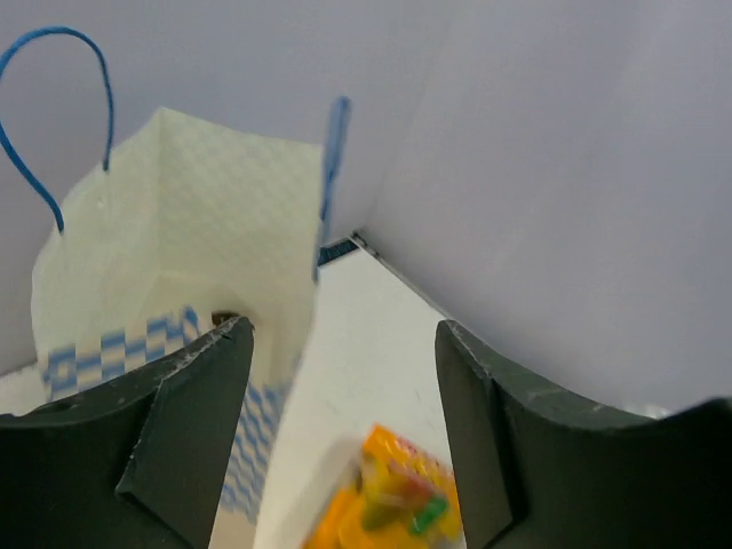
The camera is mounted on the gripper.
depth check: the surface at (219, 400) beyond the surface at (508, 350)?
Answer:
No
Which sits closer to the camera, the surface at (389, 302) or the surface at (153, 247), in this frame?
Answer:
The surface at (153, 247)
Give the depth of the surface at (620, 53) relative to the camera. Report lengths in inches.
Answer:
20.7 inches
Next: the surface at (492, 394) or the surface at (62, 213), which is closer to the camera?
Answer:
The surface at (492, 394)
